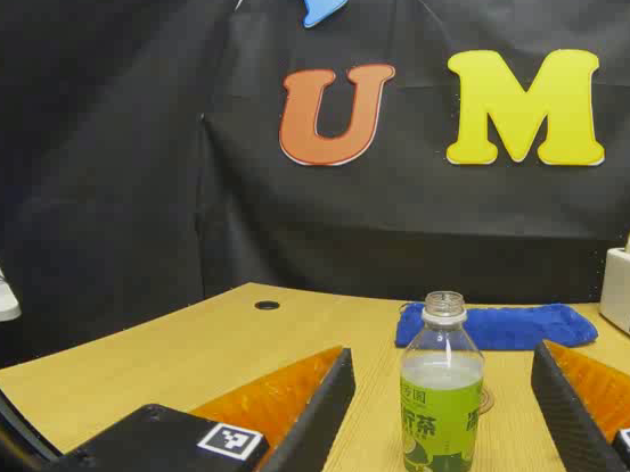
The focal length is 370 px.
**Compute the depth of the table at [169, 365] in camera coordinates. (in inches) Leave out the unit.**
18.3

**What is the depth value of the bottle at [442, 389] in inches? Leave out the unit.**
8.1

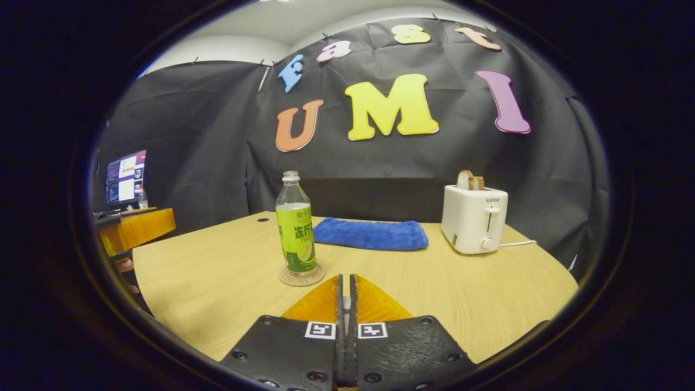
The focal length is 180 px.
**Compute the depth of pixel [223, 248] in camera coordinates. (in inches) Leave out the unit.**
15.5

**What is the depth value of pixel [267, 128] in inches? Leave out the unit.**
35.9

